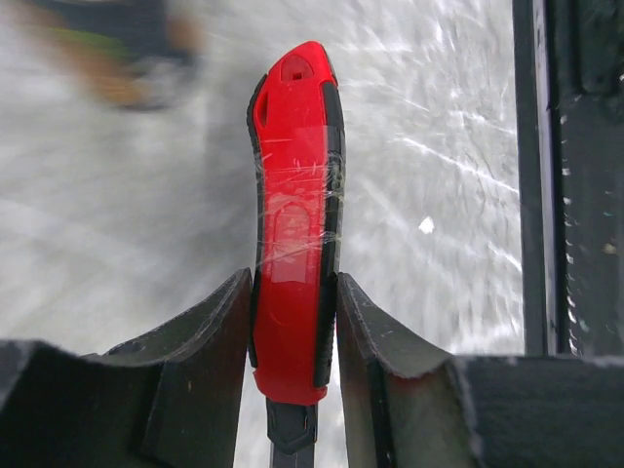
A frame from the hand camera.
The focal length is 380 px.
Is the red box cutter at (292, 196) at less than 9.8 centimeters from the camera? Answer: No
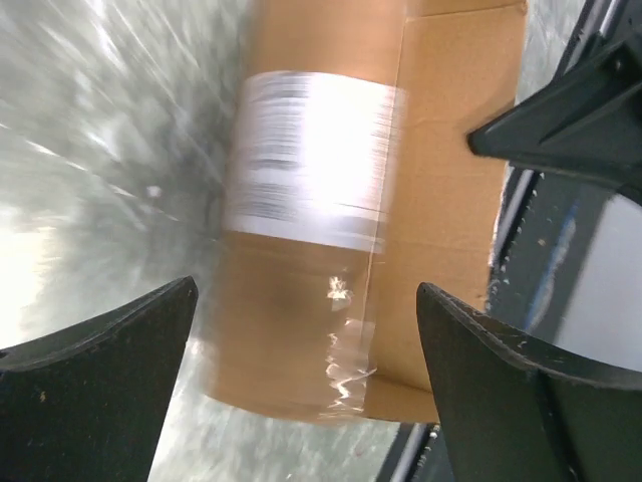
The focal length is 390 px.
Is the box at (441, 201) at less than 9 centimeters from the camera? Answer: No
